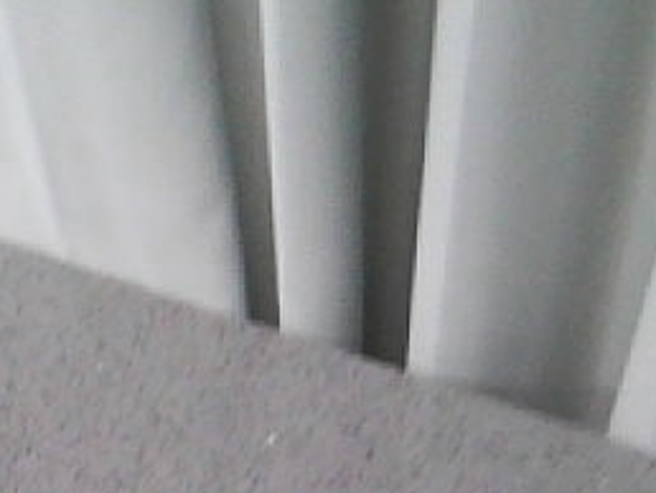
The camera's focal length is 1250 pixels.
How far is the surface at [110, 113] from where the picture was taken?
52.3 cm

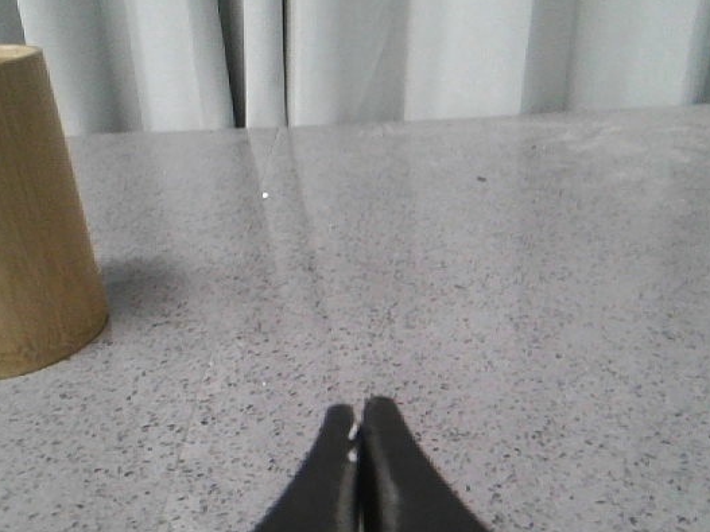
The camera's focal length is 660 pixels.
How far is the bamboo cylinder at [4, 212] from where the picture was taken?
26.1 cm

